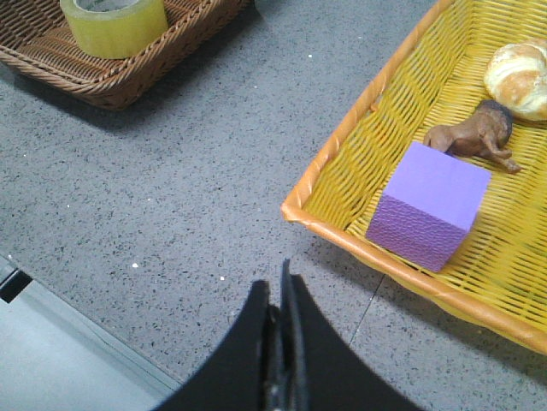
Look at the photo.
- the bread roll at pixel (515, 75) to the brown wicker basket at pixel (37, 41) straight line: 536 mm
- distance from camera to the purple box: 286 mm
